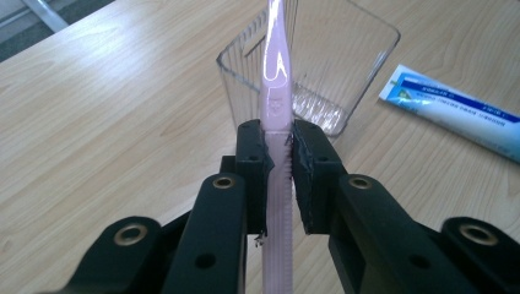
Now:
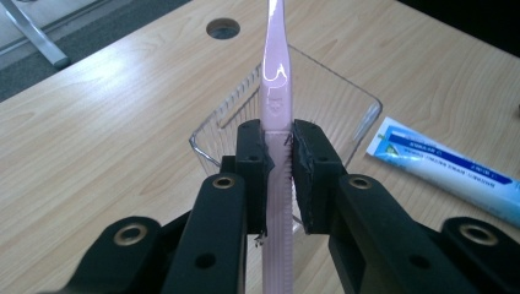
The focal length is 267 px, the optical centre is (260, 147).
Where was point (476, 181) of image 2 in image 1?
[486, 121]
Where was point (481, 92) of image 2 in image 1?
[496, 41]
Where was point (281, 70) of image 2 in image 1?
moved
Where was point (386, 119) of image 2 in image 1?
[399, 66]
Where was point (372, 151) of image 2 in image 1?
[384, 96]
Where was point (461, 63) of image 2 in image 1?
[477, 13]
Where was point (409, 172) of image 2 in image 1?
[420, 115]
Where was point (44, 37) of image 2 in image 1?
[46, 6]
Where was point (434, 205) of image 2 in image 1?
[444, 146]
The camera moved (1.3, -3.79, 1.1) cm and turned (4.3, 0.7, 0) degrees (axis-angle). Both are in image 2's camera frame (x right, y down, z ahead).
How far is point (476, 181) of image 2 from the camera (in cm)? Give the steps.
Same point in image 1: (486, 121)
Lens distortion: small
Corrected for the turn = (486, 121) rotated by (-4.3, -0.7, 0) degrees = (479, 141)
Parallax in y = 141 - 181 = -40 px
Pixels from centre = 141 - 147 = -6 px
Depth = (focal length × move down - pixels from centre × move ahead) / parallax = (267 × (-3.79) - (-6) × 1.1) / (-40) = (-1011.93 - (-6.6)) / (-40) = -1005.33 / (-40) = 25.1 cm
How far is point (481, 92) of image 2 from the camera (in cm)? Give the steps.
Same point in image 1: (496, 41)
Lens distortion: small
Corrected for the turn = (496, 41) rotated by (-4.3, -0.7, 0) degrees = (484, 65)
Parallax in y = 65 - 92 = -27 px
Pixels from centre = 65 - 147 = -82 px
Depth = (focal length × move down - pixels from centre × move ahead) / parallax = (267 × (-3.79) - (-82) × 1.1) / (-27) = (-1011.93 - (-90.2)) / (-27) = -921.73 / (-27) = 34.1 cm
